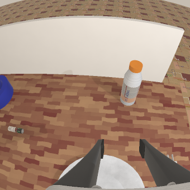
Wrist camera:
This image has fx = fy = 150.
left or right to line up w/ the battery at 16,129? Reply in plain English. The battery at 16,129 is positioned to the gripper's left.
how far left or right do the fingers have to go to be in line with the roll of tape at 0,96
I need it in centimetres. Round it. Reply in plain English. The sideways correction needed to align the end effector with the roll of tape at 0,96 is 35 cm left.
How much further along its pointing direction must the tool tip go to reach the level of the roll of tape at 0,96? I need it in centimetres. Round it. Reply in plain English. Looking down the gripper's axis, the fingertips are behind the roll of tape at 0,96 by 20 cm.
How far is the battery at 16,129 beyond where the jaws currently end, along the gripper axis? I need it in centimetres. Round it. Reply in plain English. The forward offset of the battery at 16,129 from the gripper's fingertips along the gripper's axis is 17 cm.
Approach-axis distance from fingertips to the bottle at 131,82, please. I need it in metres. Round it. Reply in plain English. The bottle at 131,82 lies ahead of the gripper tips, along the gripper axis, by 0.18 m.
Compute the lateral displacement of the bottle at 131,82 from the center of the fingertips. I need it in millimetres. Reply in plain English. The TCP must translate sideways to align with the bottle at 131,82, by 33 mm right.
